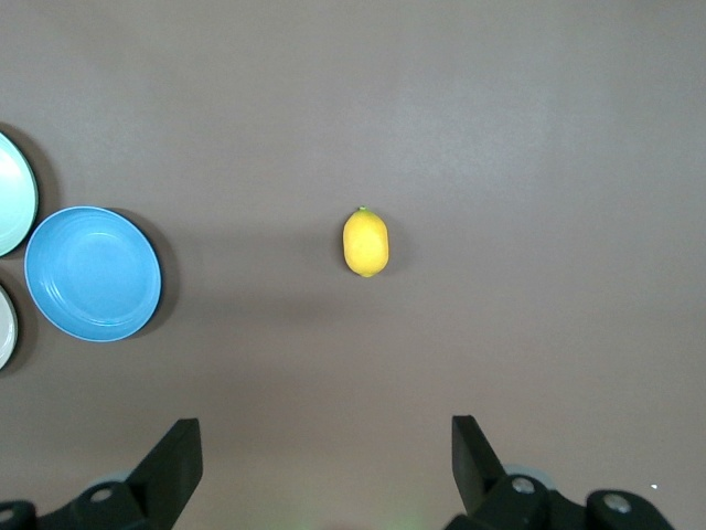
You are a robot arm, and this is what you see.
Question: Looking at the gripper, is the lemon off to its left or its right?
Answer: Right

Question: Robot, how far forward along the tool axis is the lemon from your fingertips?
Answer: 15.0 in

